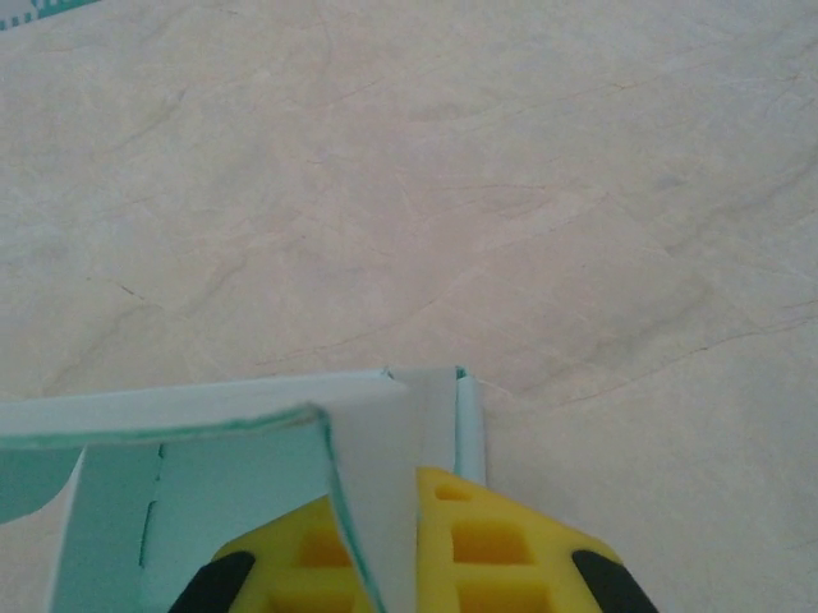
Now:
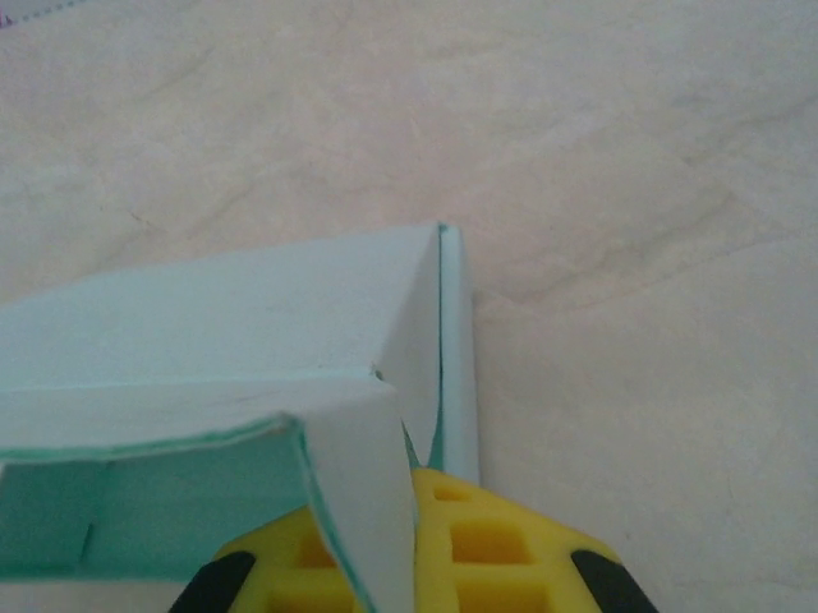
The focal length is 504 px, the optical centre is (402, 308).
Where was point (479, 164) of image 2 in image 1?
[473, 244]
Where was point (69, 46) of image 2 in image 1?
[23, 78]
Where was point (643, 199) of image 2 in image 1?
[629, 289]
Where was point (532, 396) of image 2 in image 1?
[534, 489]
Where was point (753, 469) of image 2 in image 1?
[728, 558]
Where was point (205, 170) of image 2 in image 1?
[194, 238]
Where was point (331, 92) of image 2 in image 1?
[317, 153]
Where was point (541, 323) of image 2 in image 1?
[539, 416]
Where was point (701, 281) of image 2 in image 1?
[682, 376]
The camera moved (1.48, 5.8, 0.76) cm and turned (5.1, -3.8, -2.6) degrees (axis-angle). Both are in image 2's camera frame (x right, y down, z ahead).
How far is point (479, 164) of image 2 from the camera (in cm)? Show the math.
In image 1: (473, 244)
Lens distortion: small
With the camera's turn undone = (473, 244) rotated by (-5.1, 3.8, 2.6) degrees = (509, 293)
Disparity in y = 293 - 164 = 129 px
Pixels from centre = 293 - 308 = -15 px
Depth = (focal length × move down - pixels from centre × move ahead) / disparity = (504 × 5.8 - (-15) × 0.76) / 129 = (2923.2 - (-11.4)) / 129 = 2934.6 / 129 = 22.7 cm
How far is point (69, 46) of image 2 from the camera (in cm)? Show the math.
In image 1: (23, 78)
Lens distortion: small
With the camera's turn undone = (23, 78) rotated by (-5.1, 3.8, 2.6) degrees = (94, 124)
Disparity in y = 124 - 46 = 78 px
Pixels from centre = 124 - 308 = -184 px
Depth = (focal length × move down - pixels from centre × move ahead) / disparity = (504 × 5.8 - (-184) × 0.76) / 78 = (2923.2 - (-139.84)) / 78 = 3063.04 / 78 = 39.3 cm
